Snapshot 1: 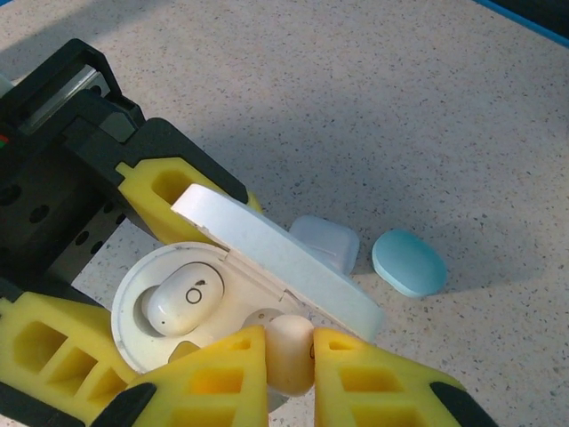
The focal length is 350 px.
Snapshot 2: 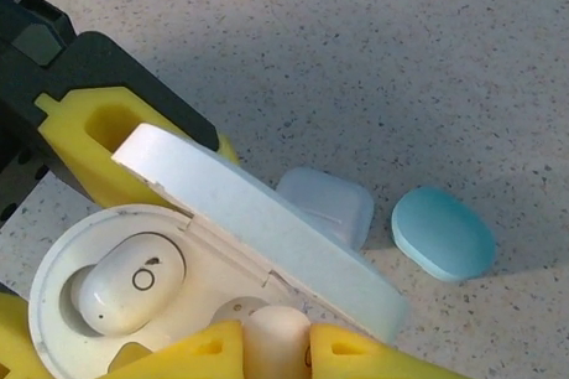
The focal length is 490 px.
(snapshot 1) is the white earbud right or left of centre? Left.
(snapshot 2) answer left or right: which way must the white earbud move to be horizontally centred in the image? Right.
